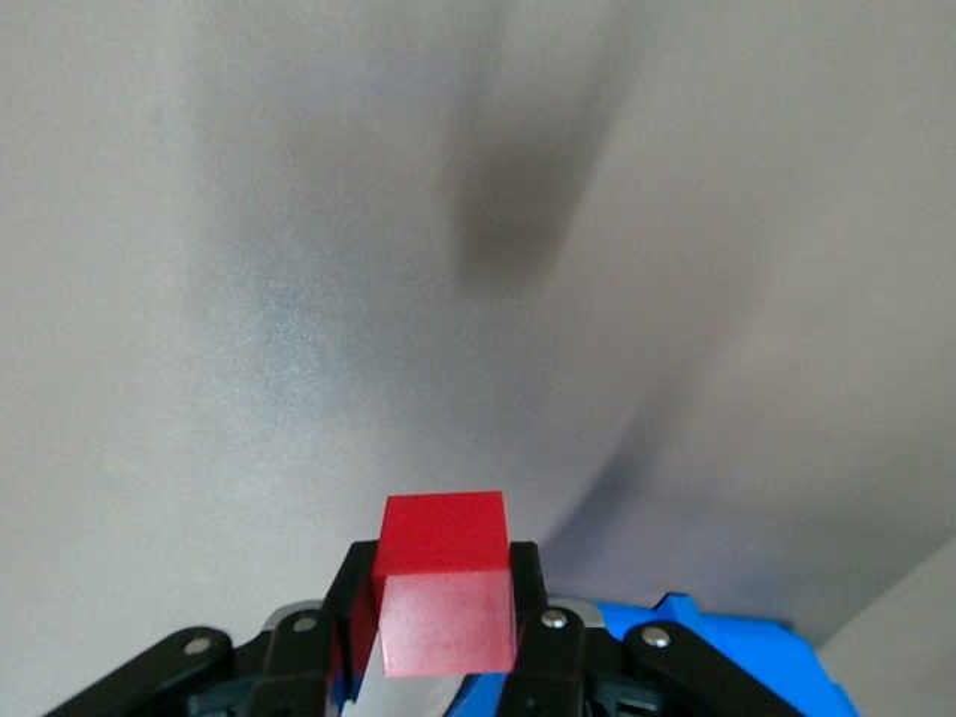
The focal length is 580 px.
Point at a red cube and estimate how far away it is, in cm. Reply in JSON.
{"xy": [442, 583], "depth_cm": 14.4}
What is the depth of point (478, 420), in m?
0.27
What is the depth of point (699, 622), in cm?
37.4
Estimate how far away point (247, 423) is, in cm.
26.0
